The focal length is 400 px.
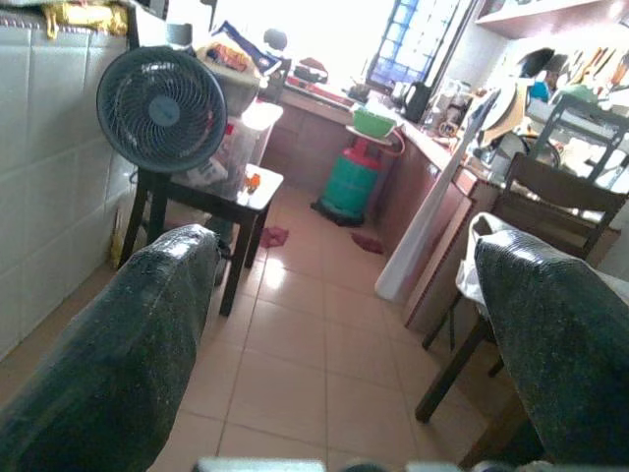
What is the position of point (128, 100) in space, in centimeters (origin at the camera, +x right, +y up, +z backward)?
(-36.9, 25.6, -78.1)

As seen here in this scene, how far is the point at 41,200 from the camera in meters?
0.883

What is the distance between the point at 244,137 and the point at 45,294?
0.652 meters

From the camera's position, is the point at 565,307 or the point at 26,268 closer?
the point at 565,307

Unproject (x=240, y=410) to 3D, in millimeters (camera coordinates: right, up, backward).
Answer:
(-202, -473, -1057)

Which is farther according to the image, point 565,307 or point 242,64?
point 242,64

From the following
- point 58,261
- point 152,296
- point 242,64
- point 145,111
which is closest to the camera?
point 152,296

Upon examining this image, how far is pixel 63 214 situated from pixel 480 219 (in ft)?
3.952

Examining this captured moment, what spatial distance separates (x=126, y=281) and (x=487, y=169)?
152.7 centimetres

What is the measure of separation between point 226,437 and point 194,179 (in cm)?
67.9

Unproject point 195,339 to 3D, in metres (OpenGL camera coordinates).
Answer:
(-0.026, -0.023, -0.086)

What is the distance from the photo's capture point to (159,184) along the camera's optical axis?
0.958m

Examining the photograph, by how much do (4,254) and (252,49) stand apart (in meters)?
0.861

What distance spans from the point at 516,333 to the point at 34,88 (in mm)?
938

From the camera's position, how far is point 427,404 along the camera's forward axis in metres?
1.218

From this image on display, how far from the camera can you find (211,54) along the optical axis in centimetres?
117.4

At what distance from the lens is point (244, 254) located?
124.1cm

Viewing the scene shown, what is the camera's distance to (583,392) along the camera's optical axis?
67 mm

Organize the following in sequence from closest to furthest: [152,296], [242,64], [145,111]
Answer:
[152,296] → [145,111] → [242,64]

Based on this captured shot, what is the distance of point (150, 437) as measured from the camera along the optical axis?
0.218 feet

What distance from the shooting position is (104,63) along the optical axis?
0.950 m

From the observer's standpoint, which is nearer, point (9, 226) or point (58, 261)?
point (9, 226)

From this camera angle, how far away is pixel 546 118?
1.327 metres
